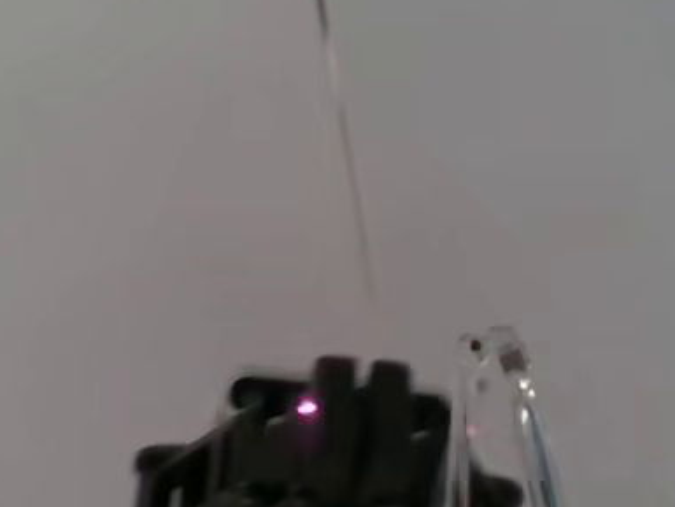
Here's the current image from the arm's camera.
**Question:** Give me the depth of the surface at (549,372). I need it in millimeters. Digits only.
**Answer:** 752

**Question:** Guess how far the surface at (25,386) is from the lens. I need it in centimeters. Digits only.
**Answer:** 75.0

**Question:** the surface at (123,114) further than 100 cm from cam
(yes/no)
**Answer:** No

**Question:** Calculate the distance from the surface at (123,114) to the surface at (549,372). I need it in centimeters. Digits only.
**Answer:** 36.6

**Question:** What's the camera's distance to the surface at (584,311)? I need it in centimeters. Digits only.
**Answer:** 76.2

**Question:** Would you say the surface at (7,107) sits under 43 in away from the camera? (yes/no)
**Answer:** Yes

